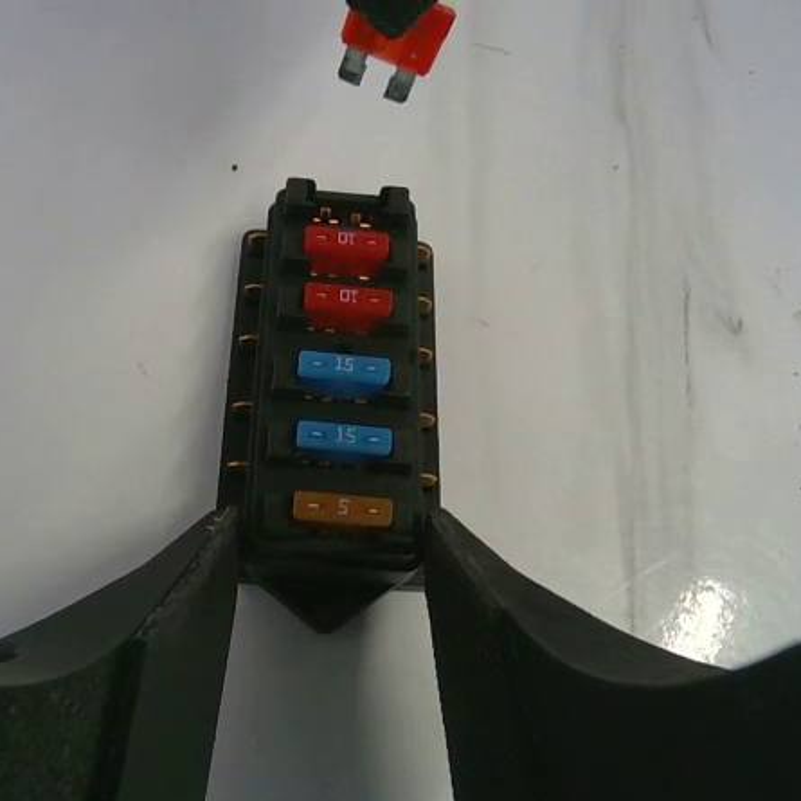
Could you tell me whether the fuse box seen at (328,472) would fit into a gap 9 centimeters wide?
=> yes
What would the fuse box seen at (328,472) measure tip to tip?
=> approx. 10.2 centimeters
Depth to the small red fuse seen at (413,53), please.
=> approx. 13.3 centimeters
